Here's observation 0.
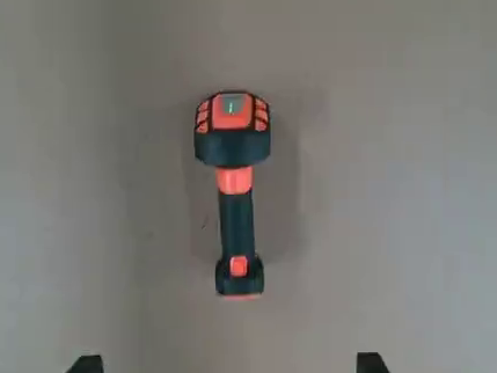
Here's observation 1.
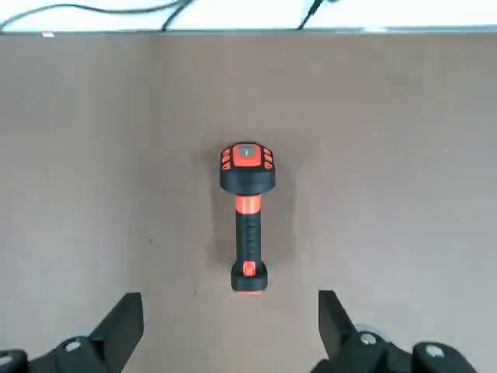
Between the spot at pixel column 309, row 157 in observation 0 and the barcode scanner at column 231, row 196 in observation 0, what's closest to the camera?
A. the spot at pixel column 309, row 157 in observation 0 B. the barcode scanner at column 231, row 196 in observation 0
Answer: B.
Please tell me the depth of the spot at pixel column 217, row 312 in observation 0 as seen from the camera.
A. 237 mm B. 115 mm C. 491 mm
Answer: C.
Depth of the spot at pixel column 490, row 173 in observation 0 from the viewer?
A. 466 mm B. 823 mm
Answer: A.
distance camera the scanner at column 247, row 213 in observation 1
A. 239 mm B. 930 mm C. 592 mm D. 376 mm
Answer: D.
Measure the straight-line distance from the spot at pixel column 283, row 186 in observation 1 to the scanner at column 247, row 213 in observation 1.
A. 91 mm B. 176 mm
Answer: A.
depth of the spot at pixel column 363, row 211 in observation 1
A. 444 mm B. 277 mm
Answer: A.
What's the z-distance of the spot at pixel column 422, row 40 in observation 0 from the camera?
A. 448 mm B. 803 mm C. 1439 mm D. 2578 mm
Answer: A.
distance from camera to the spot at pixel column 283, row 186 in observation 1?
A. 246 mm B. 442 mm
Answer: B.
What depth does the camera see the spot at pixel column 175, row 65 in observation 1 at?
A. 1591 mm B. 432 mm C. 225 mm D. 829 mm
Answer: B.
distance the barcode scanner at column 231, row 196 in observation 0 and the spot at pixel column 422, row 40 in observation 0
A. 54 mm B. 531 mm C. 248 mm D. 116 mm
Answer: C.
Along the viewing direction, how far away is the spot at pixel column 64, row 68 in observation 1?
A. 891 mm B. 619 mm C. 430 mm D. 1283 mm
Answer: C.
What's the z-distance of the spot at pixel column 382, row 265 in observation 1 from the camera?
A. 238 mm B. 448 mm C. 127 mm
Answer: B.
